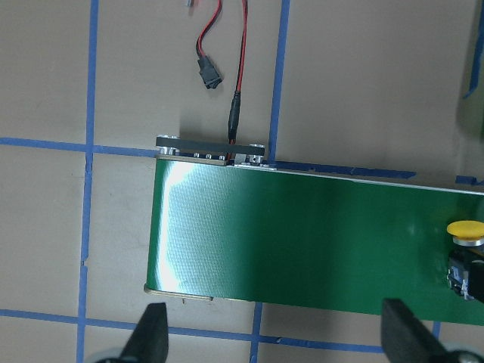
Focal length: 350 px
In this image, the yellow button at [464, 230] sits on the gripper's right.
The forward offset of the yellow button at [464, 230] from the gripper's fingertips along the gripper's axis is 21 cm.
